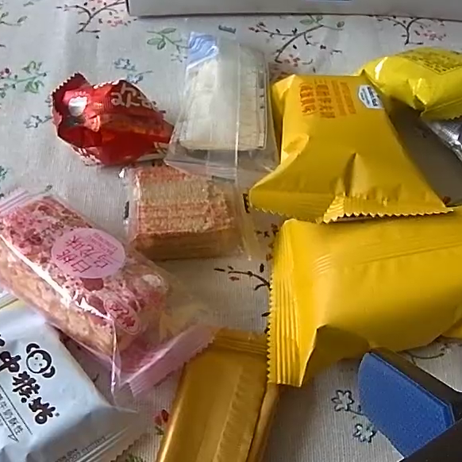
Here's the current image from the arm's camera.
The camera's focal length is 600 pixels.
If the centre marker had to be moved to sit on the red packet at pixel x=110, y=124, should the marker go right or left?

left

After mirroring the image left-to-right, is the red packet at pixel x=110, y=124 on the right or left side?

right

